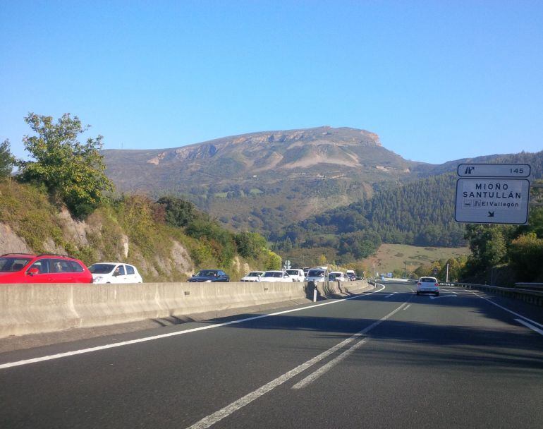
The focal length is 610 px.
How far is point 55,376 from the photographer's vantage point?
8.27 meters

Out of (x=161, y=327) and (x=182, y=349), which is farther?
(x=161, y=327)

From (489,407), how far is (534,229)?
66.8m

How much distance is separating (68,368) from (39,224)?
2430 centimetres

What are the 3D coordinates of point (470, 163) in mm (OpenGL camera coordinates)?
(9370, 2413, -28609)

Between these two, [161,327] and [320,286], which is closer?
[161,327]

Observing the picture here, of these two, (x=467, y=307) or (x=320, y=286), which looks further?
(x=320, y=286)

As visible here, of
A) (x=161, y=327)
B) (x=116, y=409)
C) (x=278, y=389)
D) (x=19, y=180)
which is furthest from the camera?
(x=19, y=180)

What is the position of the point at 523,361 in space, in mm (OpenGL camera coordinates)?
(4722, -2754, -11352)

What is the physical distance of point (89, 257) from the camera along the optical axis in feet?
116

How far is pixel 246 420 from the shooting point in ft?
21.3

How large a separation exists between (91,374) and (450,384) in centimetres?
519

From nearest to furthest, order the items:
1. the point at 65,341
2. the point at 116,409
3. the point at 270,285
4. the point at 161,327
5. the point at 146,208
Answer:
the point at 116,409
the point at 65,341
the point at 161,327
the point at 270,285
the point at 146,208

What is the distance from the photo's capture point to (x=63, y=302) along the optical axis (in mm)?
11719

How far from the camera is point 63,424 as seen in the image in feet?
20.1

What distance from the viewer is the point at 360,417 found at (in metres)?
6.85

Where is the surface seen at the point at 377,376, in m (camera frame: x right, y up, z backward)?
(1.64, -2.50, -9.38)

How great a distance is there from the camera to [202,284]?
62.5 feet

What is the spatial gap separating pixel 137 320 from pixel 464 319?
11.9 m

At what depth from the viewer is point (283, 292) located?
91.6ft

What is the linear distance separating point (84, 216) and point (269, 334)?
84.1ft

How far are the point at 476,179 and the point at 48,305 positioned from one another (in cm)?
2191

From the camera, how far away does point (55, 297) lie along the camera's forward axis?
11.4m
